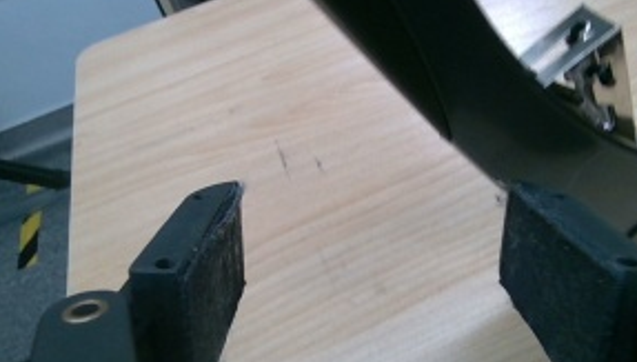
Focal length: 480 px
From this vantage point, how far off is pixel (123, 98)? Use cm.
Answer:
41.8
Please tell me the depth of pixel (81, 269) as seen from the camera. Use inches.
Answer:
11.5
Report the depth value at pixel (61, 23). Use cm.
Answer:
129.2
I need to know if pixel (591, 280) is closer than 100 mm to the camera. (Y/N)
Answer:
Y
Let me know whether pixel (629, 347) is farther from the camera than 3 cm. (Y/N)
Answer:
Y
